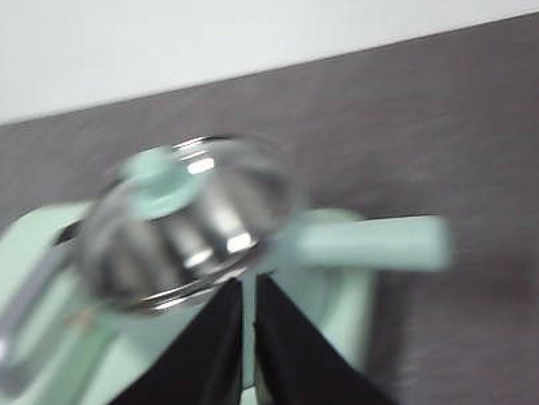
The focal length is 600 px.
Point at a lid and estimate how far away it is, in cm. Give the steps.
Position in the image: (188, 217)
Edge pixels: (79, 260), (290, 176)
Span in pixels = √((290 − 79)² + (260 − 176)²) = 227 px
True span ≈ 15.0 cm
Distance from the camera = focal length × true span / span in pixels = 600 × 15.0 / 227 = 39.6 cm
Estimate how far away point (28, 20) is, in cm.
93.9
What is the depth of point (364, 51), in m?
0.79
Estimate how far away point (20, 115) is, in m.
1.07
